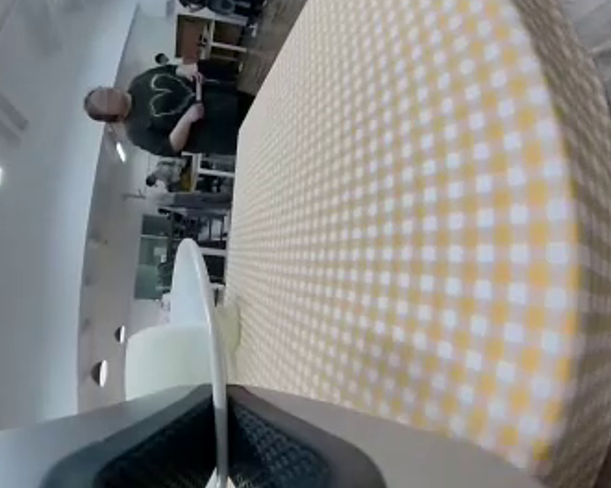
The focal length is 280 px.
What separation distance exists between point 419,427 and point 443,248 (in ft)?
0.389

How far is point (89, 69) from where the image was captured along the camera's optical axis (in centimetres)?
290.9

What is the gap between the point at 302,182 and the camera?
1.299ft

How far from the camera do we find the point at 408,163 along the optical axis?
0.712ft

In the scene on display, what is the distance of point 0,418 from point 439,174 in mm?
5133

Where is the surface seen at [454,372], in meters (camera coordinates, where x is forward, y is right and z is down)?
(0.161, 0.093, 0.076)

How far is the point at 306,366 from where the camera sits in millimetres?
326

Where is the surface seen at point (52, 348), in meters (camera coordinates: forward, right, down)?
(2.545, -3.199, 1.439)

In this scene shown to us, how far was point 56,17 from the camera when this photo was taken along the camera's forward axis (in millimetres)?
2315

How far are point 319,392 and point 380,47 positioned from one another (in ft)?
1.165

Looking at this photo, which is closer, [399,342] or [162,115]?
[399,342]

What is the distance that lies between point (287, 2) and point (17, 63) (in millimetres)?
3577

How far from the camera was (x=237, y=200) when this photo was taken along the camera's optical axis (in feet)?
2.556

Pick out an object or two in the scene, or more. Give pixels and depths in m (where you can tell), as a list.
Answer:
- plate [193, 292]
- checked table [426, 174]: 0.200 m

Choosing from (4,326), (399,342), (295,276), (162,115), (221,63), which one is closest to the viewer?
(399,342)

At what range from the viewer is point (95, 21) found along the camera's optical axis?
2.892 metres

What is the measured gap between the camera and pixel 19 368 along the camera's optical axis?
7.388ft

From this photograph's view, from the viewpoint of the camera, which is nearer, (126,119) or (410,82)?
(410,82)
